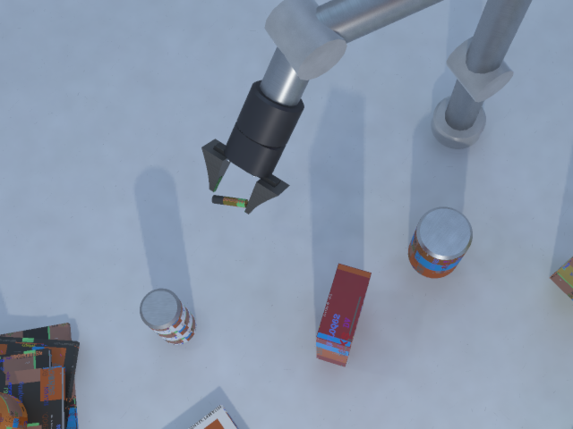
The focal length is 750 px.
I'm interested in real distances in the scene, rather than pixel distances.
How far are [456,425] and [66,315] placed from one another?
1.873 feet

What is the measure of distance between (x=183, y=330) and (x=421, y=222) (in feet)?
1.142

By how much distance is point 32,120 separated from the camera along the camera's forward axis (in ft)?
3.909

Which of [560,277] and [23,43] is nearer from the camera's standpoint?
[560,277]

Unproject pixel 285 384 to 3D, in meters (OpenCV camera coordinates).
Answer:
(-0.002, 0.237, 1.042)

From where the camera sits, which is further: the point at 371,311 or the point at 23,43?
the point at 23,43

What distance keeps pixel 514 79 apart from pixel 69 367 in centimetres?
79.6

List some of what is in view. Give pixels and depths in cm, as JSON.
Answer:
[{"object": "battery", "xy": [229, 201], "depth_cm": 88.6}, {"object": "can", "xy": [167, 316], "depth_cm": 94.4}, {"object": "box", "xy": [341, 315], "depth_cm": 88.8}]

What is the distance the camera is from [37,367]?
102.6 cm

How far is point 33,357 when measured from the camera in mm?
1030

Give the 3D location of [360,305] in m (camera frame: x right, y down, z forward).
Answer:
(0.088, 0.108, 0.891)

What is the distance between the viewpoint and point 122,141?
1.173 metres

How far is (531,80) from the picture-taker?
1.176 metres

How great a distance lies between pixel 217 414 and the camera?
1.012 metres

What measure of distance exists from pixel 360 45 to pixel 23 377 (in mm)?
713

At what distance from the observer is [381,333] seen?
1059mm

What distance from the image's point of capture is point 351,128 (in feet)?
3.817

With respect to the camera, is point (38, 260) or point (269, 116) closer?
point (269, 116)
